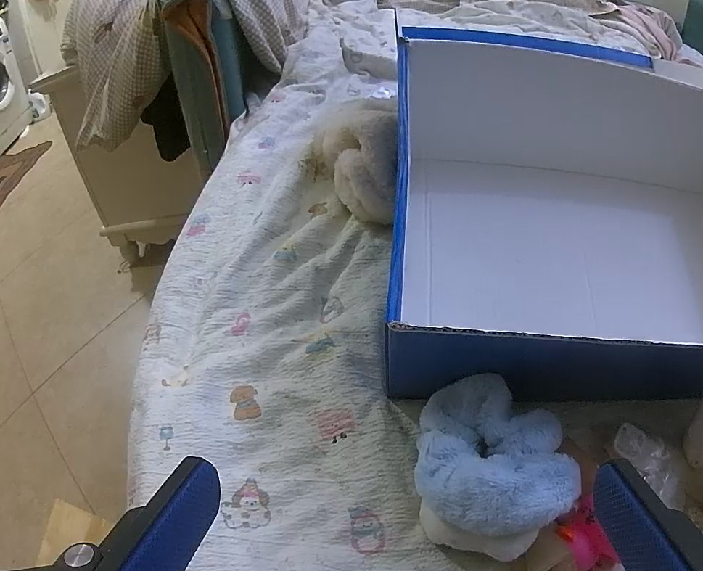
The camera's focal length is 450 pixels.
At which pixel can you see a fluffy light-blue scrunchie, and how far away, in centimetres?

[495, 474], 17.6 centimeters

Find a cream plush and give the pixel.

[364, 173]

